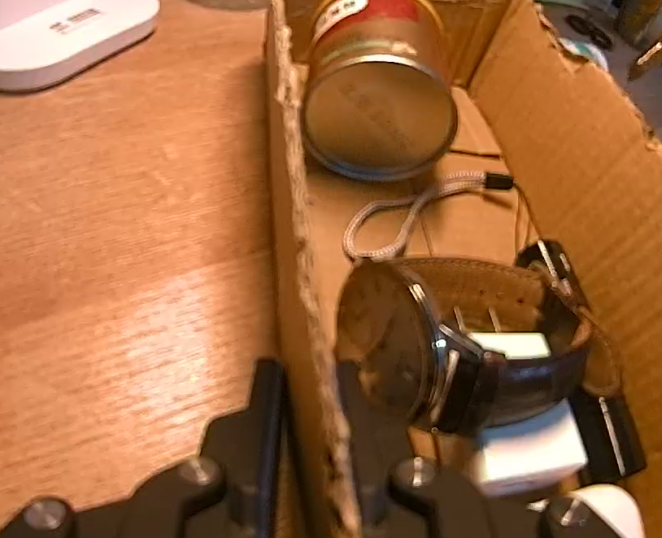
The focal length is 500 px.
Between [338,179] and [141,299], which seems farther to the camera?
[338,179]

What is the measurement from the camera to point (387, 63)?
0.145 m

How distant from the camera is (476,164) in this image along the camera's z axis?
21.5 cm

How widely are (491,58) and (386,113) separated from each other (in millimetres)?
110

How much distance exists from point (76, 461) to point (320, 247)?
0.101 m

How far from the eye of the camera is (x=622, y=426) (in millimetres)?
129

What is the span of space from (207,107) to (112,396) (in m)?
0.127

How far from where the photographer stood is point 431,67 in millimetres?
148

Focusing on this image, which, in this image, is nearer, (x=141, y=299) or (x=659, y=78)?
(x=141, y=299)

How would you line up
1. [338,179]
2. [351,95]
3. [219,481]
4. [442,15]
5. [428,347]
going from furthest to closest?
[442,15]
[338,179]
[351,95]
[428,347]
[219,481]

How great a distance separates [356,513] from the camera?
0.069 meters

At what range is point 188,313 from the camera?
13.8 centimetres

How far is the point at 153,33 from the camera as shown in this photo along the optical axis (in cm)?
21.9

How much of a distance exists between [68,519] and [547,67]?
0.744ft

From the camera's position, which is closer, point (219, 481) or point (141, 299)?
point (219, 481)

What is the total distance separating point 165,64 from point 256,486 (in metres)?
0.193

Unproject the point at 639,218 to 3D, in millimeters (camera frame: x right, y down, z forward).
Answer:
(107, -16, 148)

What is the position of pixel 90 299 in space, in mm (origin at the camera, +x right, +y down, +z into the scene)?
(-68, 9, 131)

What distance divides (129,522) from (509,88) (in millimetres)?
230

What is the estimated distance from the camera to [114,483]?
105mm

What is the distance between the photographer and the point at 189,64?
0.210 meters

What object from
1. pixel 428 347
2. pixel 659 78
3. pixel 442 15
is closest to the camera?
pixel 428 347

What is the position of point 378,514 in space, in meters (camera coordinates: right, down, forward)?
(0.008, 0.039, 0.073)
